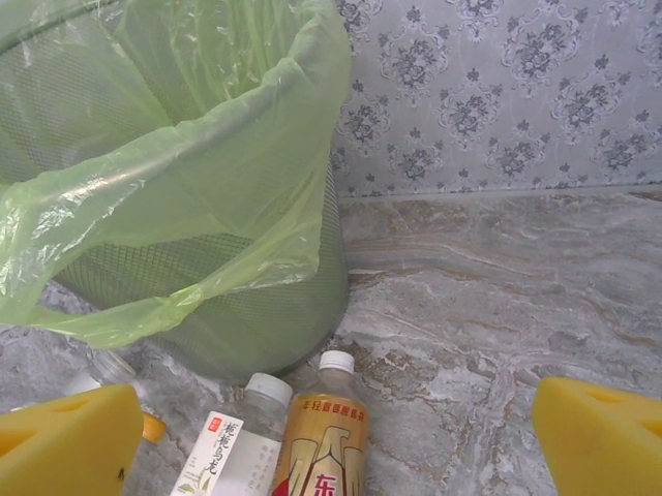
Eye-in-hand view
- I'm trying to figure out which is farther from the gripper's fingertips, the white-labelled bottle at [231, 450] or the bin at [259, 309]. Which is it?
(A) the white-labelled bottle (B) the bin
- (A) the white-labelled bottle
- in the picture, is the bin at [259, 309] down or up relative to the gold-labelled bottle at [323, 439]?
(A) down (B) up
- (B) up
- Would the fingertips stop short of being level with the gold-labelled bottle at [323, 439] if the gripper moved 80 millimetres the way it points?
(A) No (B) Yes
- (B) Yes
